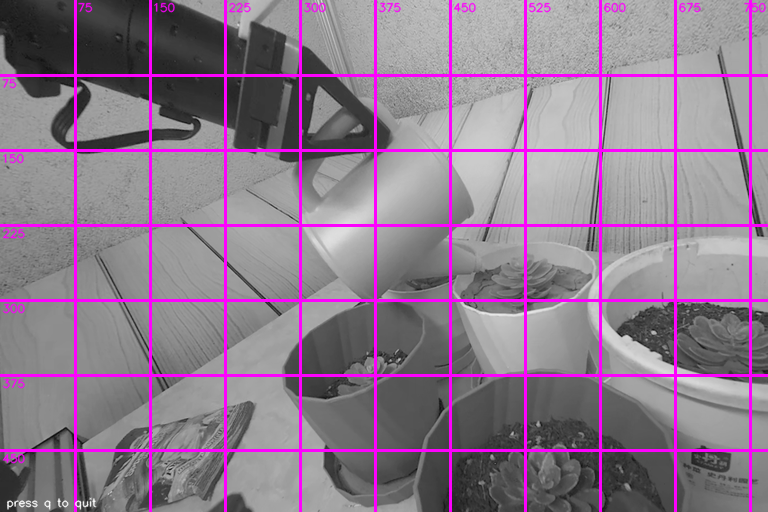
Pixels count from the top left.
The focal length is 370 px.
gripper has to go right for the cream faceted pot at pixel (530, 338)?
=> yes
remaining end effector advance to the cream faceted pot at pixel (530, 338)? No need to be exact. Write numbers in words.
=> one hundred ninety-eight millimetres
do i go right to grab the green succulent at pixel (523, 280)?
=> yes
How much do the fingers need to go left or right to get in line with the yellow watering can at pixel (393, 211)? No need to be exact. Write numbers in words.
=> thirty-two millimetres left
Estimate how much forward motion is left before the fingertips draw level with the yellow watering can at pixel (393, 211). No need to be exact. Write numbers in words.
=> two hundred eight millimetres
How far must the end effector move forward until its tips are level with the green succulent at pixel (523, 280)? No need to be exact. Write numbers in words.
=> two hundred forty-three millimetres
